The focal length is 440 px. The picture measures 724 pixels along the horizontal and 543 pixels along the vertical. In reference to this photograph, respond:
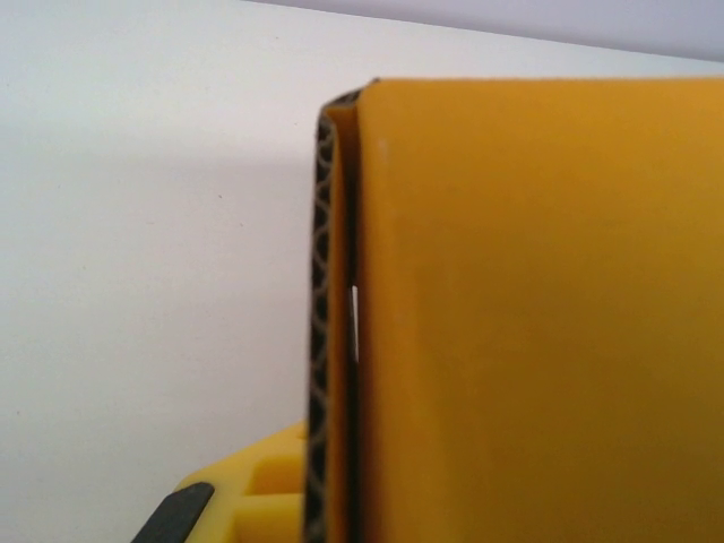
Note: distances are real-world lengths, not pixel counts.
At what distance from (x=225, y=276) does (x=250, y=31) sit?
0.755ft

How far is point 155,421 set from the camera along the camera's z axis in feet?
0.644

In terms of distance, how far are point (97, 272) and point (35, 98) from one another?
140mm

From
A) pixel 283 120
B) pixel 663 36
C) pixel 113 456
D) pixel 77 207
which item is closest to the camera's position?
pixel 113 456

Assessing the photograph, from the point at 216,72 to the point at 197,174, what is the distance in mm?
100

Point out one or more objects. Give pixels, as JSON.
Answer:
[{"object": "box", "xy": [543, 318]}]

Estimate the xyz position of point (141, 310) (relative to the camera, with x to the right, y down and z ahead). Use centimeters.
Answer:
(-10.8, 2.0, 22.1)

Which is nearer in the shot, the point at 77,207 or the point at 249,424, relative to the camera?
the point at 249,424

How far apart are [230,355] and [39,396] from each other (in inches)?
3.24

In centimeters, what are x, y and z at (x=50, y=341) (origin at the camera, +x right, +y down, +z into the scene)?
(-14.4, 3.2, 20.5)

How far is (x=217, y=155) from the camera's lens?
0.928ft

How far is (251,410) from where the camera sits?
207 millimetres

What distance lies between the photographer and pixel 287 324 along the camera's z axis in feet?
0.763

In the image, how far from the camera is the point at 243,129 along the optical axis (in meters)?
0.298

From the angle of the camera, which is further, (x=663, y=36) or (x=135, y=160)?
(x=663, y=36)

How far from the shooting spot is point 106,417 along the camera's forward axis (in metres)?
0.193

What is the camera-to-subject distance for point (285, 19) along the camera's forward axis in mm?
375

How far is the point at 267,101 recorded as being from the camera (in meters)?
0.318
